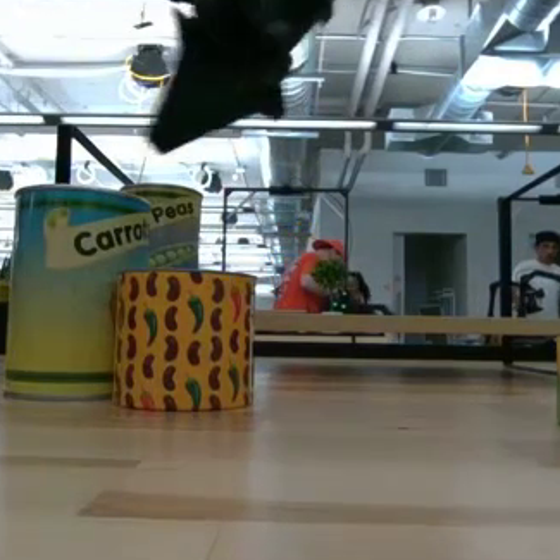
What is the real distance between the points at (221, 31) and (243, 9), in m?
0.049
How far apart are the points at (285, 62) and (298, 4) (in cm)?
3.9
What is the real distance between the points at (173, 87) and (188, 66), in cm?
1.5
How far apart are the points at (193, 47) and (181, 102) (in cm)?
3.2
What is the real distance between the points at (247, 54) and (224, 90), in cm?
2.4
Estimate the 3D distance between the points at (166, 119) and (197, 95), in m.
0.024
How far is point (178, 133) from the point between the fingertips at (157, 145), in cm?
1.9
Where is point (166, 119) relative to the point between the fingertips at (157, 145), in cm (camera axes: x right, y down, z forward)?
0.9, -1.2, -1.5
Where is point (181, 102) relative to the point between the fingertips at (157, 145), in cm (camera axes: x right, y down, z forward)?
1.9, -2.1, -1.9
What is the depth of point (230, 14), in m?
0.310
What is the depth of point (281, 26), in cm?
33.0
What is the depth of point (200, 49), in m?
0.333
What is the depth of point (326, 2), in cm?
35.1
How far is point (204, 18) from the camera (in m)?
0.314
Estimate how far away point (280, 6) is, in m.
0.331
